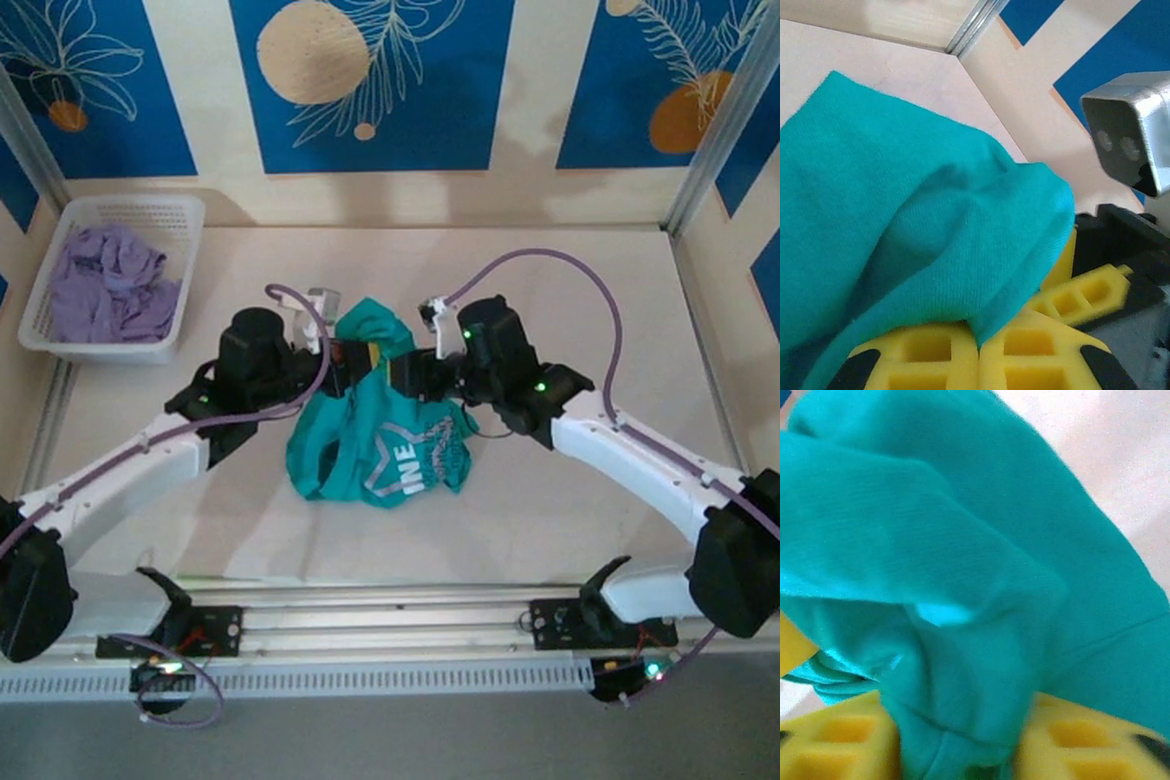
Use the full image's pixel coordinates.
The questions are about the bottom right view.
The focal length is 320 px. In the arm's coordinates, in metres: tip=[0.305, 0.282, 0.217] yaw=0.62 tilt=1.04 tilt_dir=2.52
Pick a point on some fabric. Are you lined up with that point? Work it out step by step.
Fabric: pixel (965, 634)
Going straight down, the gripper lands at: (960, 699)
Offset right in the image ~ 0.018 m
Offset up in the image ~ 0.007 m
Image right, in the arm's axes = (cos(yaw), sin(yaw)) = (cos(0.62), sin(0.62)) = (0.814, 0.581)
Image up, in the arm's axes = (-sin(yaw), cos(yaw)) = (-0.581, 0.814)
Move = offset right * image right + offset up * image up = 0.018 * (0.814, 0.581) + 0.007 * (-0.581, 0.814) = (0.011, 0.016) m
New position = tip + move = (0.305, 0.282) + (0.011, 0.016) = (0.316, 0.298) m
Distance to move = sqrt(0.011**2 + 0.016**2) = 0.019 m
Lined up (within 0.02 m)? 0.019 < 0.02, so yes
